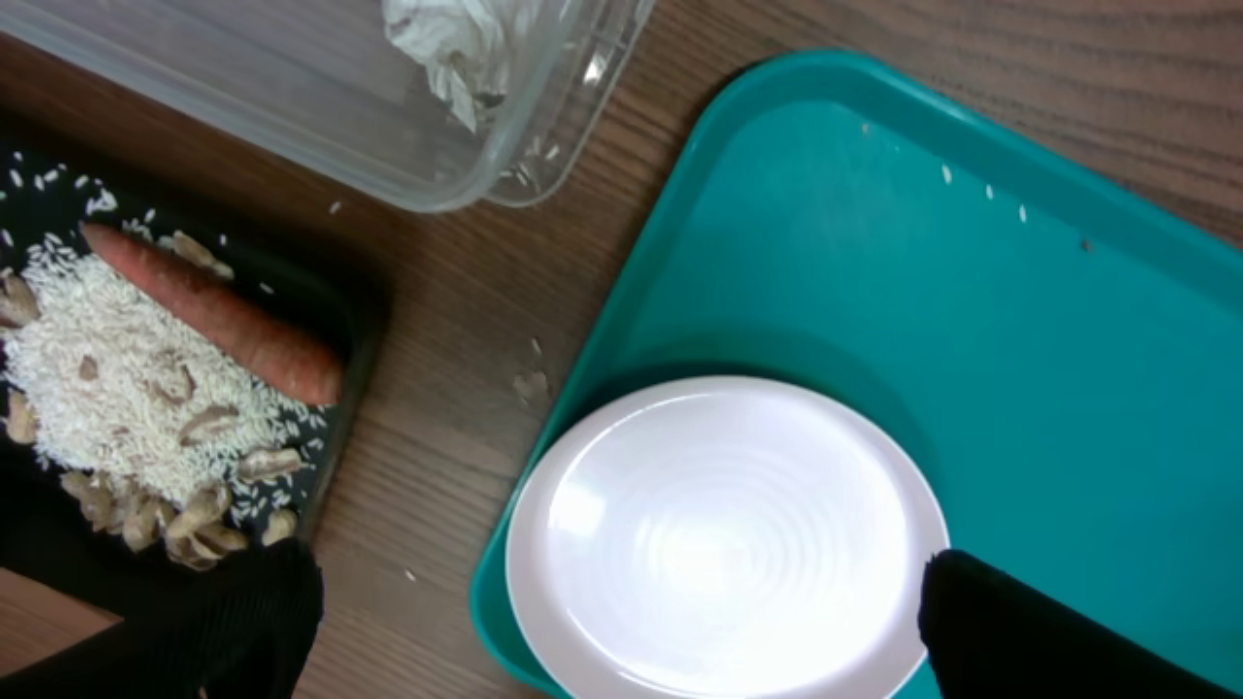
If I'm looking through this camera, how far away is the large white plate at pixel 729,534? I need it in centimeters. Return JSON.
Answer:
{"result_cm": 28.5}
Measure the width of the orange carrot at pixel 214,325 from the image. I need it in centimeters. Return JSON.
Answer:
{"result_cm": 2.1}
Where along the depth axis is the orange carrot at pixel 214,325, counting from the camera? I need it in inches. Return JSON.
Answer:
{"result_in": 10.1}
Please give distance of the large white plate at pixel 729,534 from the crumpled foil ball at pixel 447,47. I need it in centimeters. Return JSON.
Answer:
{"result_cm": 22.4}
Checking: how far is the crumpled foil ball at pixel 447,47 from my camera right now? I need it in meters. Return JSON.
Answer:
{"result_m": 0.199}
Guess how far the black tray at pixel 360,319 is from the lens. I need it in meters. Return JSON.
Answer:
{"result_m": 0.259}
